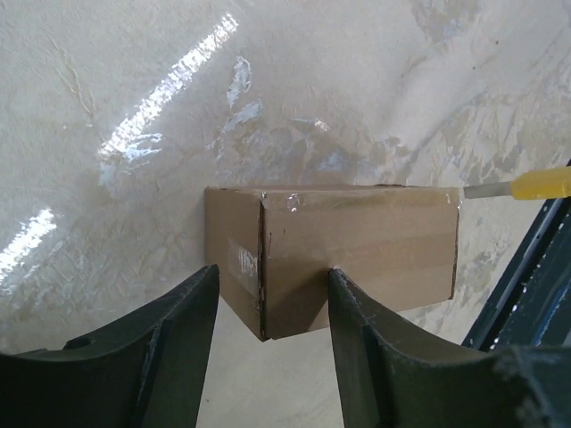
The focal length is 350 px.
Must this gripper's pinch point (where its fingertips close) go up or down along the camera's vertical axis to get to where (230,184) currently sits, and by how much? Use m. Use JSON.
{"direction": "up", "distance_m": 0.046}

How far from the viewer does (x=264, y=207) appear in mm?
133

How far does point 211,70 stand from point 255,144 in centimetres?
5.3

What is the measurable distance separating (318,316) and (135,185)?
134mm

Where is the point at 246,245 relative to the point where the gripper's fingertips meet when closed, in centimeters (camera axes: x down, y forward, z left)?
(-1.2, 0.1, 1.1)

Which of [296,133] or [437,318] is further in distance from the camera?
[437,318]

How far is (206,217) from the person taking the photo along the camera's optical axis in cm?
22.2

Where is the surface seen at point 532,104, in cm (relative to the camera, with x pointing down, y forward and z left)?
(-11.7, 35.7, -25.1)

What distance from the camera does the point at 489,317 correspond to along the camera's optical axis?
0.37 metres

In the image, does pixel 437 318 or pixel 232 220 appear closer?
pixel 232 220

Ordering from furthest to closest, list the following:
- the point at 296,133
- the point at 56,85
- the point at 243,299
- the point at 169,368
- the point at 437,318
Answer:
1. the point at 437,318
2. the point at 296,133
3. the point at 56,85
4. the point at 243,299
5. the point at 169,368

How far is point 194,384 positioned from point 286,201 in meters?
0.07

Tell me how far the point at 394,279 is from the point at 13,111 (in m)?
0.21

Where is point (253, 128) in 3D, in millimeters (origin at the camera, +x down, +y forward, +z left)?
(-59, 233, 25)

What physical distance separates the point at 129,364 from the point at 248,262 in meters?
0.08

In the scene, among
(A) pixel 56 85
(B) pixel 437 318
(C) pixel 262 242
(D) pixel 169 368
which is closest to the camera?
(D) pixel 169 368

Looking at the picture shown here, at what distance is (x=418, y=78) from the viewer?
0.29 m

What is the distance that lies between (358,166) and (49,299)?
22.2 centimetres

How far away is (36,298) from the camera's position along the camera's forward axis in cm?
19.1

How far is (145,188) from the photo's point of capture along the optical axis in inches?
8.22

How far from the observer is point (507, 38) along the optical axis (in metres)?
0.33

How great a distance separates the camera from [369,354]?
0.07 metres

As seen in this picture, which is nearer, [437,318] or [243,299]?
[243,299]

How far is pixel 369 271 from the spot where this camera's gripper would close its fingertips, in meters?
0.04

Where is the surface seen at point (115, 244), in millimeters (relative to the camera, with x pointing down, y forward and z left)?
(17, 205, 104)

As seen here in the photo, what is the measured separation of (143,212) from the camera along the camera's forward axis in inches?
8.26

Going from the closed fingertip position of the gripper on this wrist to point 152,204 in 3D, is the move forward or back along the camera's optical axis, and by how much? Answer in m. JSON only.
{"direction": "forward", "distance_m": 0.063}
